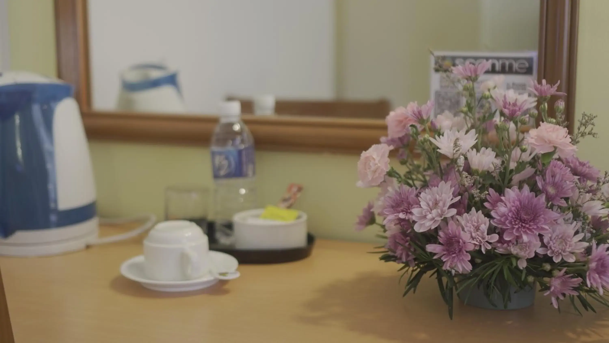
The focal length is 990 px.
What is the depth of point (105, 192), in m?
1.672
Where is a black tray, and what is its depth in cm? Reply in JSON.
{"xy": [268, 254], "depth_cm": 138.1}
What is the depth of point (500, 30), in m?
1.400
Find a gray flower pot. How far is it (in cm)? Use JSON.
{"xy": [497, 298], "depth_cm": 119.2}
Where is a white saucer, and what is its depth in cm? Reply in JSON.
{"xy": [176, 286], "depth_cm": 128.1}
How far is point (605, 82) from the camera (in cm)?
131.7
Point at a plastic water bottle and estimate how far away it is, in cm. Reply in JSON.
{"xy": [231, 169], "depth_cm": 146.5}
